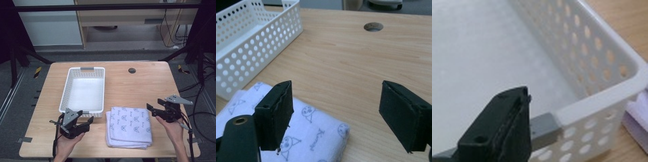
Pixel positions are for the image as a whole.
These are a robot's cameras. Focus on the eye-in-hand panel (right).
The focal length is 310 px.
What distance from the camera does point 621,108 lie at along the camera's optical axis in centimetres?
18.6

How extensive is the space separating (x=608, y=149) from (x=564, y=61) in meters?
0.086

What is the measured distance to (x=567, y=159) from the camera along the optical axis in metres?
0.202

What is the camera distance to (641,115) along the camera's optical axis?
0.734 feet

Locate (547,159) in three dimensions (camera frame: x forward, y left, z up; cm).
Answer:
(18.8, -0.5, -4.8)

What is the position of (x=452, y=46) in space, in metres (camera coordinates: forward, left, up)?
(0.313, 0.083, 0.033)

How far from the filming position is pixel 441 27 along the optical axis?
33.4 centimetres

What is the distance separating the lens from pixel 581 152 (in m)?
0.205

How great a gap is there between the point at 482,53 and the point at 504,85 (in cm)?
4.8

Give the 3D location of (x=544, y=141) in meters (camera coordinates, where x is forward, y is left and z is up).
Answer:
(0.146, -0.002, -0.028)

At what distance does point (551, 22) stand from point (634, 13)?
0.135m

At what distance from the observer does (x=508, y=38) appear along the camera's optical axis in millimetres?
323

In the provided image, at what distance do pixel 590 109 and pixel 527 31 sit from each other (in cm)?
19.4

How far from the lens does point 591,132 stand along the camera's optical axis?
190mm

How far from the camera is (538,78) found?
282 millimetres

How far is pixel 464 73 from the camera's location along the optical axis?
0.286m
